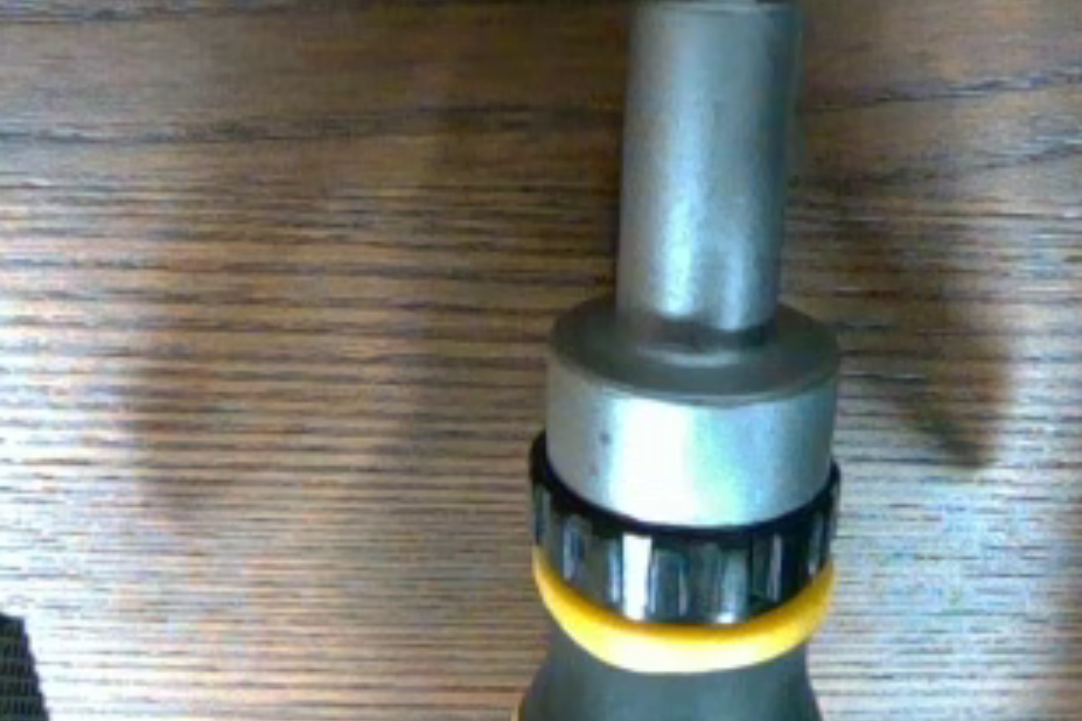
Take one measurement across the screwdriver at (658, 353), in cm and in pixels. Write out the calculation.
Physical size ≈ 2.1 cm
Opposite edges: (549, 351), (836, 357)
Apparent size = √((836 - 549)² + (357 - 351)²) = 287 px
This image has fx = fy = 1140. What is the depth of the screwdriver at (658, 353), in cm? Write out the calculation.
Distance = focal length · physical size / apparent size = 1140 · 2.1 / 287 = 8.3 cm
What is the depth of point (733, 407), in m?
0.08
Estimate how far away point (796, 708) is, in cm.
9.1
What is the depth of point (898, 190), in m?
0.10
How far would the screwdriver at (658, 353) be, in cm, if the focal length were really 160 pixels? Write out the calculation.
Distance = focal length · physical size / apparent size = 160 · 2.1 / 287 = 1.2 cm
